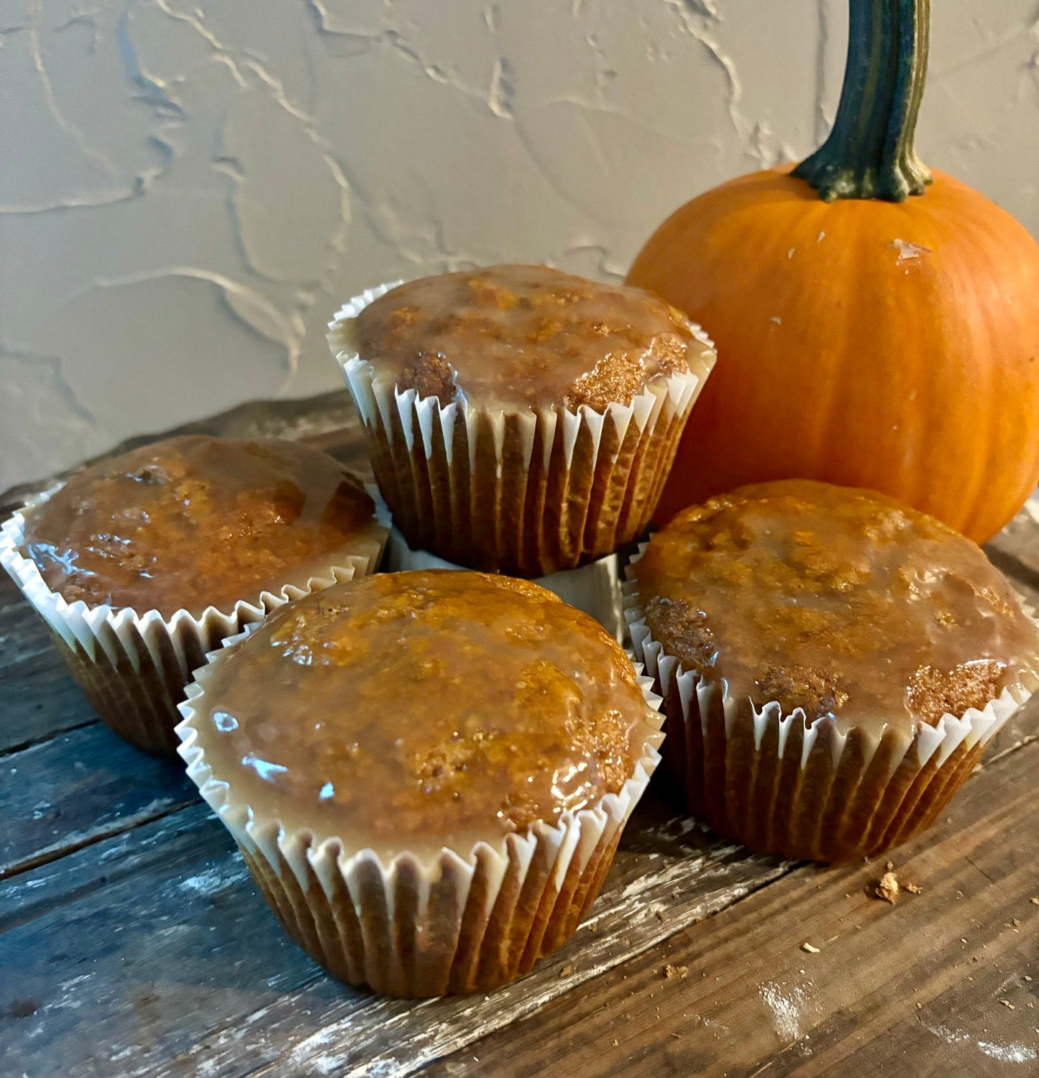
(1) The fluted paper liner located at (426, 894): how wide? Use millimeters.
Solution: Something like 60 millimeters.
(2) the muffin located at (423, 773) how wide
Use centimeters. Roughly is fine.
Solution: Somewhere near 7 centimeters.
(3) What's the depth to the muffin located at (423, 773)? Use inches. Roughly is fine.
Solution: The muffin located at (423, 773) sits about 9 inches away.
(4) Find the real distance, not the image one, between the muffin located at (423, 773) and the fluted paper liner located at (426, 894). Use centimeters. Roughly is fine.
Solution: roughly 2 centimeters
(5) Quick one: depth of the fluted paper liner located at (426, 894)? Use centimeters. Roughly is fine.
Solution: It's roughly 22 centimeters from the lens.
